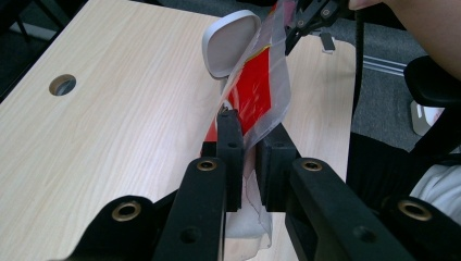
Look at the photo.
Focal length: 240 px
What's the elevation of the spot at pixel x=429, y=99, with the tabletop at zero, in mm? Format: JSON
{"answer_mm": 56}
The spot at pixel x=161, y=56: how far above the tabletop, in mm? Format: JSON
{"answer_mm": 0}
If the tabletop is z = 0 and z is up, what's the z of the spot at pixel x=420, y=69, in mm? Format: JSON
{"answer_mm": 58}
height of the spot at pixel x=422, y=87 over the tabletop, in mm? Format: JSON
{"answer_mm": 59}
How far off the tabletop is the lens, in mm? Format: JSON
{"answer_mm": 349}
